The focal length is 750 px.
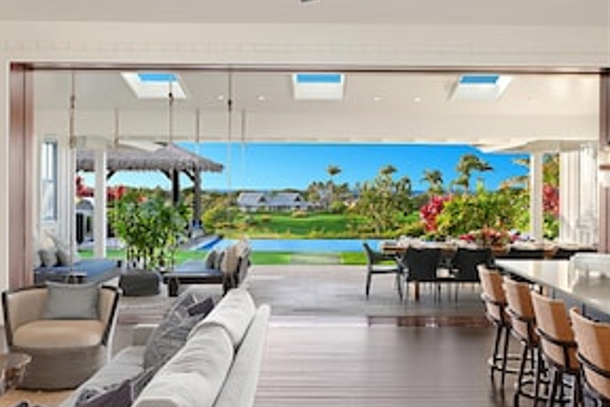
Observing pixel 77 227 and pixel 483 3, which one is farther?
pixel 77 227

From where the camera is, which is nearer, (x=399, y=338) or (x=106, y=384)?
(x=106, y=384)

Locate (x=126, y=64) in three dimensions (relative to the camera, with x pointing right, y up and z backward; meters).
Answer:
(-1.96, 1.52, -8.37)

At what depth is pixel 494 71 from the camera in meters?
8.28

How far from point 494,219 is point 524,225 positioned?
5.89 m

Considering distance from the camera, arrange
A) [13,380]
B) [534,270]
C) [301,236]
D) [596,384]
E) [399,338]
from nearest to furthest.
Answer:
1. [596,384]
2. [13,380]
3. [534,270]
4. [399,338]
5. [301,236]

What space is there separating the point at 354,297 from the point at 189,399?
7828 millimetres

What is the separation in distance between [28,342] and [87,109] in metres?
7.50

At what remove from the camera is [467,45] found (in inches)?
321

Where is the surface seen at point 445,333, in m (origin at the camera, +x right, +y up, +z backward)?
(1.42, -1.31, -7.50)

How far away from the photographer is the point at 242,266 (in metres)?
9.87

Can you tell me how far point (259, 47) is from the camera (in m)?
8.17

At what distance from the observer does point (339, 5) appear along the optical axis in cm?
780

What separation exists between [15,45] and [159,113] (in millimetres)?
4355

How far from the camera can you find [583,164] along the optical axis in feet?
44.6

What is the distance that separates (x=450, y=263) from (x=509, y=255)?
1.38m

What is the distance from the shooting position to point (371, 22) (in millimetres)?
8112

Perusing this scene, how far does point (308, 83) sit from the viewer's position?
39.5 feet

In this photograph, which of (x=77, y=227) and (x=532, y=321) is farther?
(x=77, y=227)

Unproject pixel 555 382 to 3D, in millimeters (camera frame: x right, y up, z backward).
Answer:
(1477, -1054, -4361)

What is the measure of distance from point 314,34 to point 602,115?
3383mm

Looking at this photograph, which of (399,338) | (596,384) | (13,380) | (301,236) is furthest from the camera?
(301,236)

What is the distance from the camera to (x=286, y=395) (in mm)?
5185
